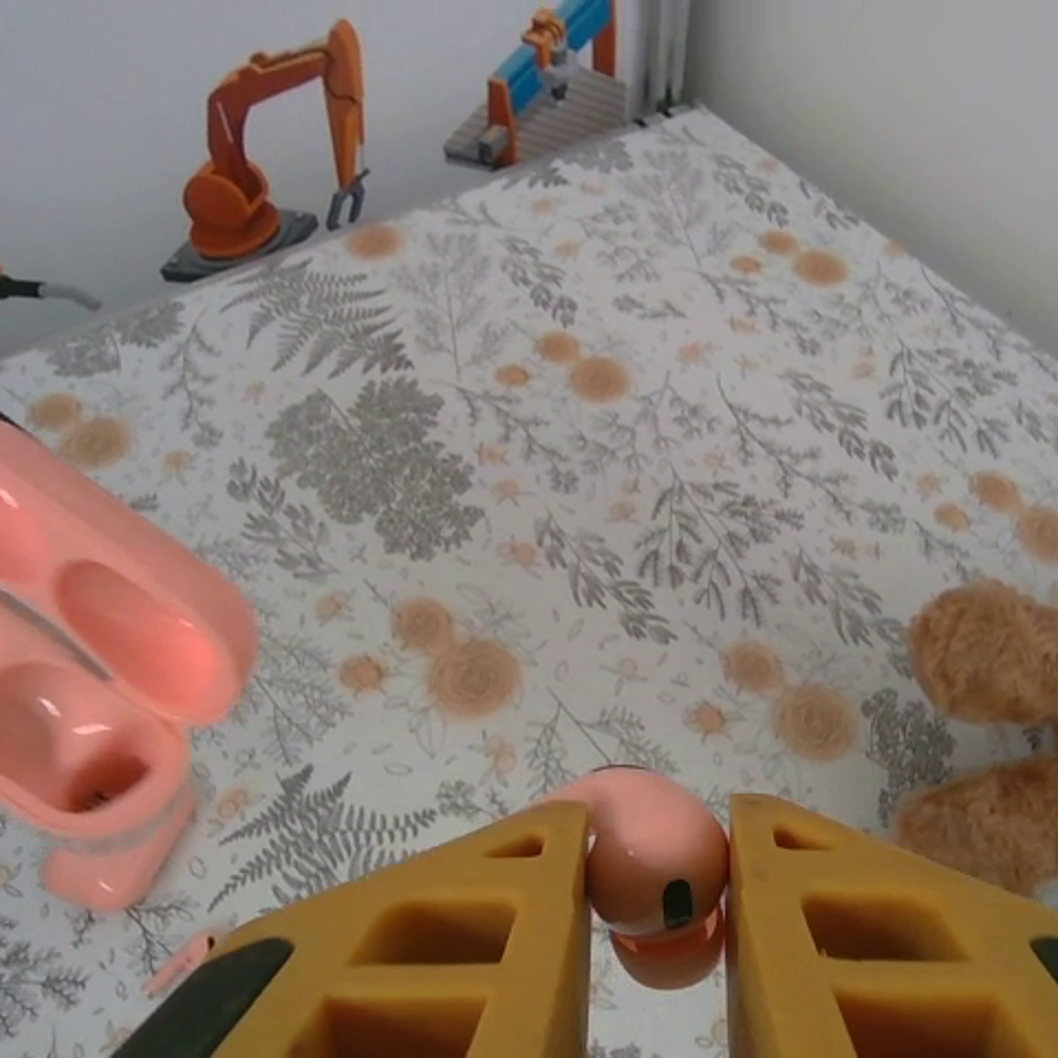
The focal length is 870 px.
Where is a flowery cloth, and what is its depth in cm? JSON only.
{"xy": [585, 463], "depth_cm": 52.6}
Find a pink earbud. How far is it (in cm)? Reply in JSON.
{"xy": [657, 860], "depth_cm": 8.3}
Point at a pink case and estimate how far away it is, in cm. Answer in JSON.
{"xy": [73, 739], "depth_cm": 12.3}
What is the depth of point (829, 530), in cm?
50.6
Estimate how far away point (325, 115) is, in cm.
65.6
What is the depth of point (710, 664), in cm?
45.2
